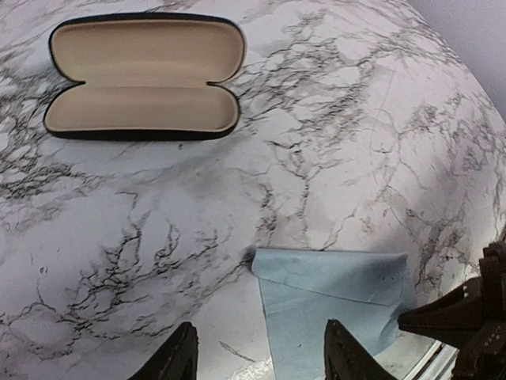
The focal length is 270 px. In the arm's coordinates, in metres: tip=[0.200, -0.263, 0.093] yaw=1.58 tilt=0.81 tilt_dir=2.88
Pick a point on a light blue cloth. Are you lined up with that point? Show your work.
Light blue cloth: pixel (360, 289)
Spot straight below the gripper: (228, 313)
Offset right in the picture ≈ 0.109 m
Offset up in the picture ≈ 0.012 m
Picture right, in the arm's axes = (cos(yaw), sin(yaw)) = (cos(1.58), sin(1.58)) = (-0.009, 1.000)
Picture up, in the arm's axes = (-sin(yaw), cos(yaw)) = (-1.000, -0.009)
Move = offset right × picture right + offset up × picture up = 0.109 × (-0.009, 1.000) + 0.012 × (-1.000, -0.009) = (-0.013, 0.109) m
Target = tip + move = (0.200, -0.263) + (-0.013, 0.109) = (0.187, -0.154) m
Length of the move = √((-0.013)² + 0.109²) = 0.110 m
Lined up (within 0.02 m)? 0.110 ≥ 0.02, so no
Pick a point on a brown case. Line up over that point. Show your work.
Brown case: pixel (148, 71)
Spot straight below the gripper: (228, 313)
Offset right in the picture ≈ -0.077 m
Offset up in the picture ≈ 0.186 m
Picture right, in the arm's axes = (cos(yaw), sin(yaw)) = (cos(1.58), sin(1.58)) = (-0.009, 1.000)
Picture up, in the arm's axes = (-sin(yaw), cos(yaw)) = (-1.000, -0.009)
Move = offset right × picture right + offset up × picture up = -0.077 × (-0.009, 1.000) + 0.186 × (-1.000, -0.009) = (-0.185, -0.079) m
Target = tip + move = (0.200, -0.263) + (-0.185, -0.079) = (0.015, -0.342) m
Length of the move = √((-0.185)² + (-0.079)²) = 0.201 m
Lined up to begin with (within 0.02 m)? 0.201 ≥ 0.02, so no
